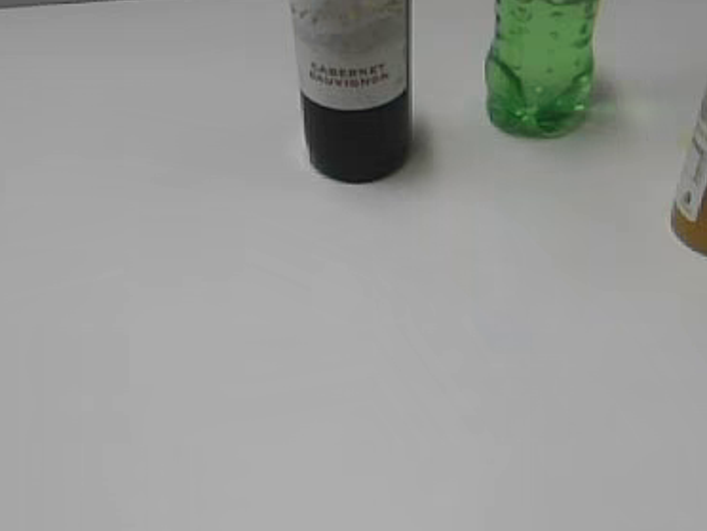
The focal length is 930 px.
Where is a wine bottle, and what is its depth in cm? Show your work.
Pixel: (350, 63)
Edges: (299, 71), (409, 71)
Size in pixels = 409 - 299 = 110 px
Physical size ~ 6.0 cm
Depth = focal length * physical size / size in pixels = 930 * 6.0 / 110 = 50.7 cm
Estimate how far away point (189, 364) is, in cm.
46.0
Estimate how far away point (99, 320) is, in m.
0.484
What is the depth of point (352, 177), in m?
0.542
